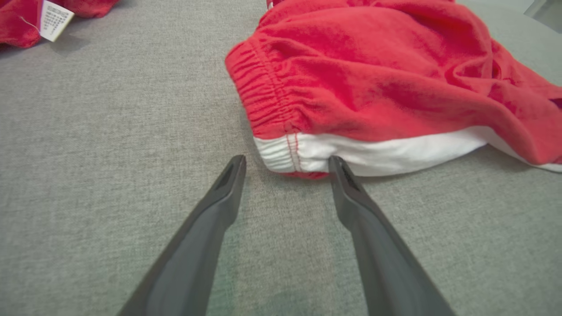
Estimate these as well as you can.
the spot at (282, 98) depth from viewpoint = 0.091 meters.
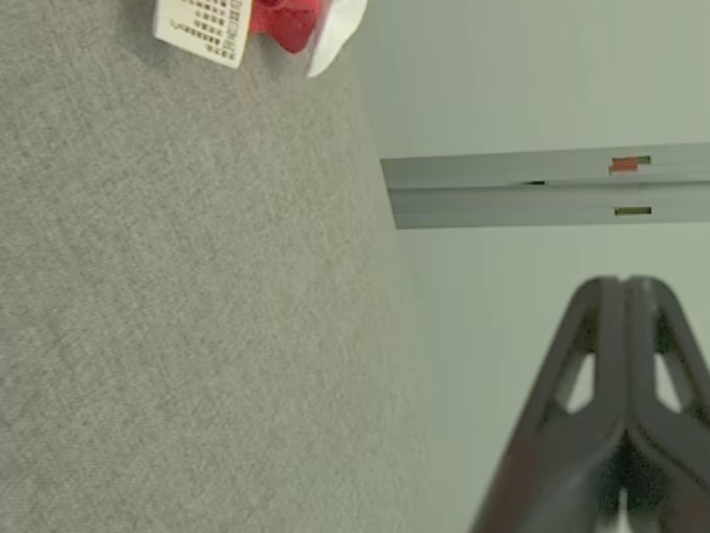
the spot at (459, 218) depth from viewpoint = 0.811 meters.
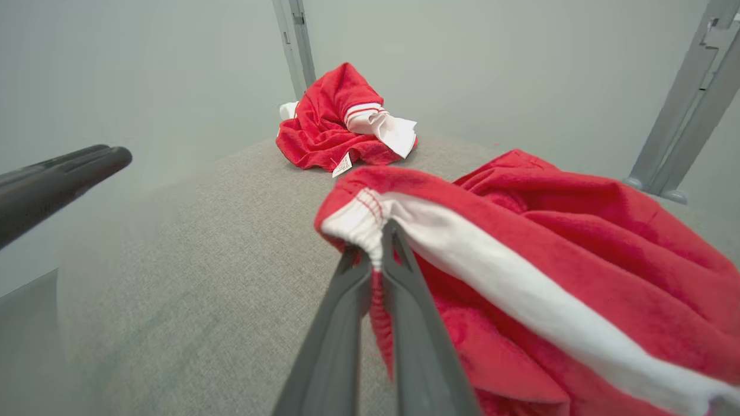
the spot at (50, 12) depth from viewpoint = 0.526 meters.
